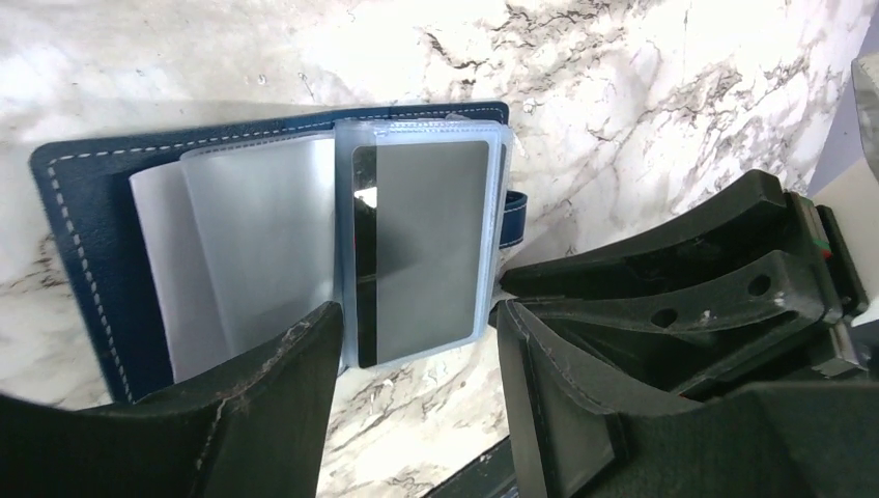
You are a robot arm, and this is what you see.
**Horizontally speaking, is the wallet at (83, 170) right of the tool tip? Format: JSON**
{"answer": false}

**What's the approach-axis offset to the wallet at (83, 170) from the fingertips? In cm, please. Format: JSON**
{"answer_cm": 0.7}

